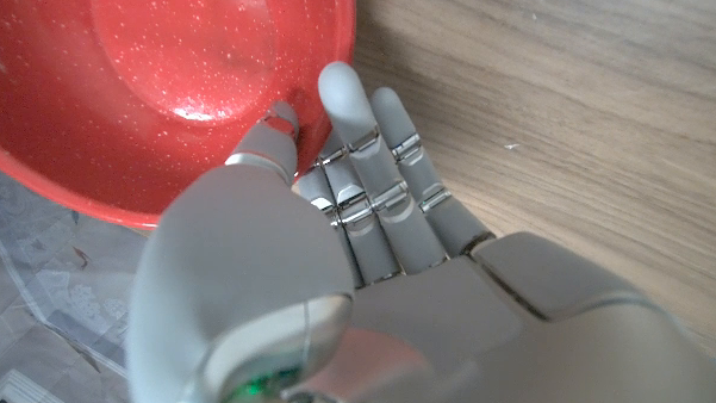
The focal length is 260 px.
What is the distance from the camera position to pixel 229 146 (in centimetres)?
16.4

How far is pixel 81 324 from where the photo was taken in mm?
450

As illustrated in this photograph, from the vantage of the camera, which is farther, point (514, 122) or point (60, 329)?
point (60, 329)

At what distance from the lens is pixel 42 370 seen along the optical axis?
40.4cm

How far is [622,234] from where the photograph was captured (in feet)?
0.593

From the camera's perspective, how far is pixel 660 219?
0.166 m

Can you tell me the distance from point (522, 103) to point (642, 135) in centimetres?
5.9

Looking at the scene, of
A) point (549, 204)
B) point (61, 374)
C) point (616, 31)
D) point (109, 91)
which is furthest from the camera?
point (61, 374)

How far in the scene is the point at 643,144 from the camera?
5.68 inches

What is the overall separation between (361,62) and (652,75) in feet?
0.455

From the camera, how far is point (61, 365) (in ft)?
1.351

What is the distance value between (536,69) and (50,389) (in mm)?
708

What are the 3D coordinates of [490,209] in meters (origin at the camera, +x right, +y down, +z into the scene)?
(0.099, 0.006, 0.203)

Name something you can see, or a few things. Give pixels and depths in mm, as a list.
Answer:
- bowl [154, 86]: 160 mm

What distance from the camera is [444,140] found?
18.0cm

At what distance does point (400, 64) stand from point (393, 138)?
0.062 meters

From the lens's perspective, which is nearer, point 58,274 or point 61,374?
point 61,374

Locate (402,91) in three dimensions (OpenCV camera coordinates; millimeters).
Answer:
(27, -63, 168)
